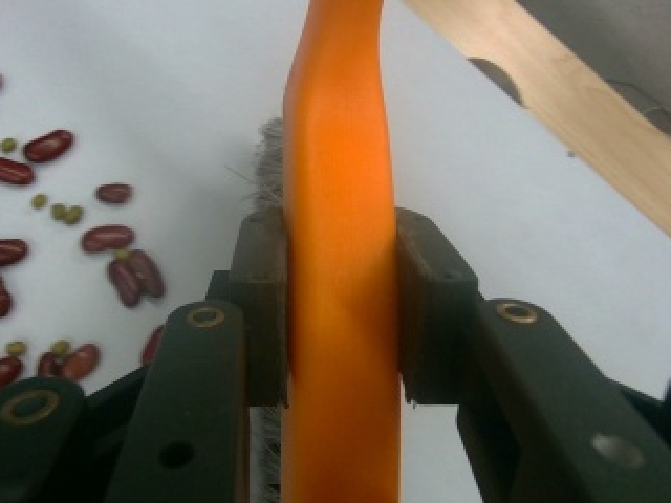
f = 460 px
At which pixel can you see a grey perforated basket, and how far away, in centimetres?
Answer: No grey perforated basket in view, so I can't say.
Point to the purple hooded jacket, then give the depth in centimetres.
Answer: I can't find the purple hooded jacket in this picture.
